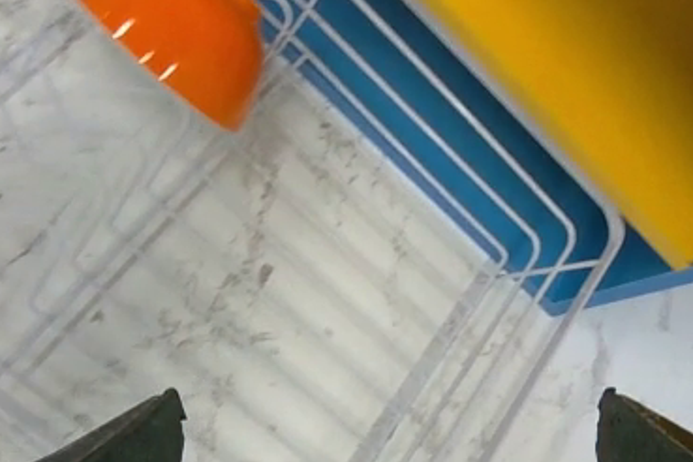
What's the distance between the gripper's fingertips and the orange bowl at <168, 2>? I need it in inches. 10.6 in
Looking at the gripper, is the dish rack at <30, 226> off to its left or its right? Left
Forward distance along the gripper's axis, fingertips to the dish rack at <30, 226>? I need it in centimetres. 21.9 cm
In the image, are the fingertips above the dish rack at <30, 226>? No
